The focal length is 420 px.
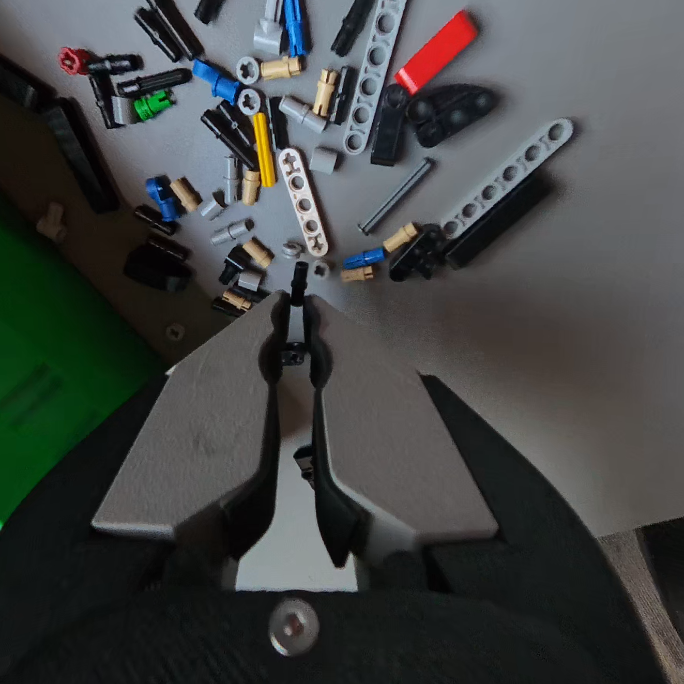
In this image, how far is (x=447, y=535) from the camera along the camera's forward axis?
0.217ft

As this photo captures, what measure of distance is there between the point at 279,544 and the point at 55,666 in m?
0.241

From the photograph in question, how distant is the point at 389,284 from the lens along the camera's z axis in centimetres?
16.9

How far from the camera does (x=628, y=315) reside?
17.1 centimetres

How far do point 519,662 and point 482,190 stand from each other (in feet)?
0.430

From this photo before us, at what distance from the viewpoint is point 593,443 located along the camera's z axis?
0.205 meters

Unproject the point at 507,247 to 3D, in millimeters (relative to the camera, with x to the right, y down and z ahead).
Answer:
(58, -34, 159)

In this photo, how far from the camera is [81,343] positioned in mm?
151

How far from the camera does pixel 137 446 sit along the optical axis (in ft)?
0.244

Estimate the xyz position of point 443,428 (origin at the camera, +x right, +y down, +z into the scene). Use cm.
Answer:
(1.9, 1.7, 8.5)

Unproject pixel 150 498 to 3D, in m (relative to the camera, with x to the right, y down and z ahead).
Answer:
(-0.032, 0.026, 0.066)

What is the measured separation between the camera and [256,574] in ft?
0.938

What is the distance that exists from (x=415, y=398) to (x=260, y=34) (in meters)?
0.115

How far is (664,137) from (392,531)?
0.484ft

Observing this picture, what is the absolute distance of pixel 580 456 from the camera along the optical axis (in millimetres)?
209

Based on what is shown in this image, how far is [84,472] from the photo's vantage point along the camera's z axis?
69 millimetres
